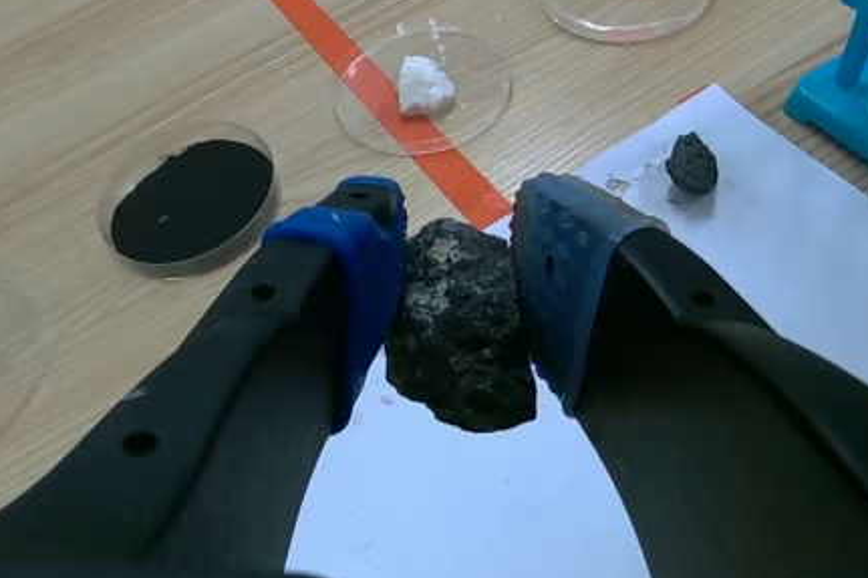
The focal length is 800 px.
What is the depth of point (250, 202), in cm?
37.1
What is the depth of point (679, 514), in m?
0.100
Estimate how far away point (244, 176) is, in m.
0.384
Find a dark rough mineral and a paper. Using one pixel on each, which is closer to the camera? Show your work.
Dark rough mineral: pixel (454, 345), depth ≈ 14.2 cm
Paper: pixel (482, 552), depth ≈ 26.2 cm
Compare the depths: 14.2 < 26.2
Closer to the camera: dark rough mineral
